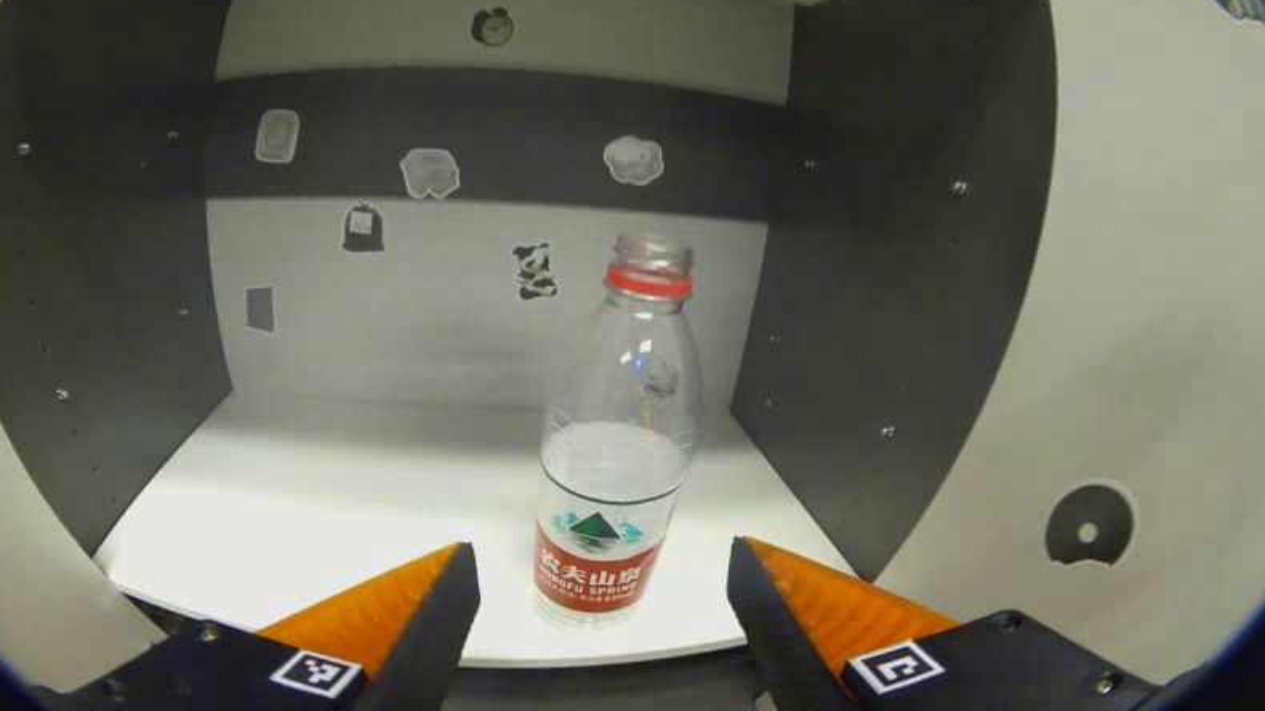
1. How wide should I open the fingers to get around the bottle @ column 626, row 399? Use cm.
5.8
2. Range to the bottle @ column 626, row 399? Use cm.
17.6
